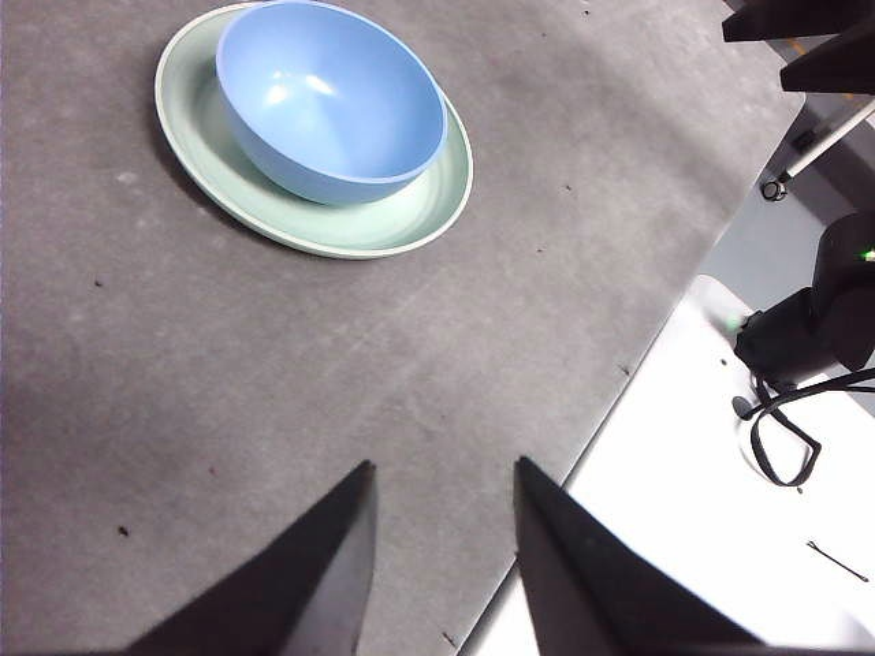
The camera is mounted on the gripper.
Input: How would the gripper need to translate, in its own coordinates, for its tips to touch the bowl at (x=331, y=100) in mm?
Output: Expressed in the hand's own frame, the displacement to the bowl at (x=331, y=100) is 80 mm left, 68 mm up and 344 mm forward.
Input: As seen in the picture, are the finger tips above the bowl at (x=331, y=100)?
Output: No.
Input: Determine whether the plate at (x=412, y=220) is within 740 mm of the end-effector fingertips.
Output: Yes.
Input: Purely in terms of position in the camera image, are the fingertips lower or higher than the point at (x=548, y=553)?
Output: In the camera image, the fingertips appear higher than the point at (x=548, y=553).
